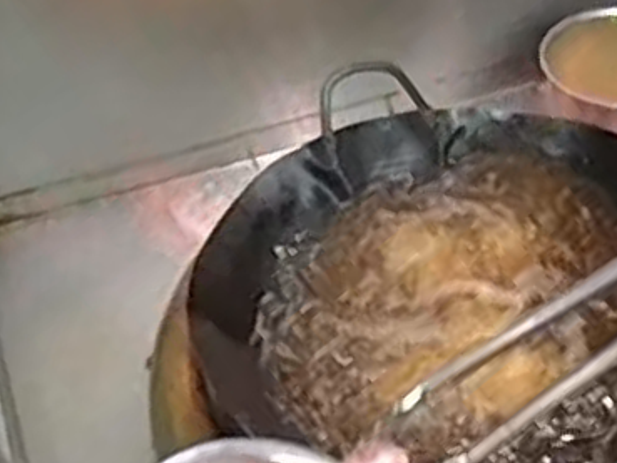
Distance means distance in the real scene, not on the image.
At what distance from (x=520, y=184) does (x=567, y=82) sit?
269mm

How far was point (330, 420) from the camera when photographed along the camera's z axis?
0.856 meters

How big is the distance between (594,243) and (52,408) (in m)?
0.536

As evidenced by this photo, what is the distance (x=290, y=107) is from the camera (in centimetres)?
129.3

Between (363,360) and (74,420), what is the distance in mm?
344

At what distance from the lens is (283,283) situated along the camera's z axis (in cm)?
96.3

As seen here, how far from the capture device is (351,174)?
3.352 feet

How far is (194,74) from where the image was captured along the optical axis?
125.6 centimetres

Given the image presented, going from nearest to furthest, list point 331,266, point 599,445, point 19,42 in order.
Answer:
point 599,445, point 331,266, point 19,42

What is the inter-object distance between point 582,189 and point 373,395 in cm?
28.6

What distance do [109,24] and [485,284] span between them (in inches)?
20.09

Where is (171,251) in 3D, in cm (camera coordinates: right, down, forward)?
(-14.4, 2.3, 124.2)

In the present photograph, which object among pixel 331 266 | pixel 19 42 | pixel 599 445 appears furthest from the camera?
pixel 19 42

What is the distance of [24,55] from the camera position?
46.93 inches

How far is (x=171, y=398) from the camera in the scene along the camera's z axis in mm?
975

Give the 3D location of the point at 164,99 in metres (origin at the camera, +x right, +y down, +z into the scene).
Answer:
(-0.151, -0.141, 1.264)

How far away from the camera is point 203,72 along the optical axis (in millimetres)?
1256

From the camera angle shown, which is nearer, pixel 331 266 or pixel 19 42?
pixel 331 266

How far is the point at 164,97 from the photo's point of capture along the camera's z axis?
1.264m

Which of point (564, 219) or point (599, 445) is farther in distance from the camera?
point (564, 219)

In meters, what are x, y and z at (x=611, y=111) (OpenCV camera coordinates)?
(0.333, -0.134, 1.204)

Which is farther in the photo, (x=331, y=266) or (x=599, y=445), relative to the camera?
(x=331, y=266)

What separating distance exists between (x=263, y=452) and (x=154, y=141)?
73.9cm
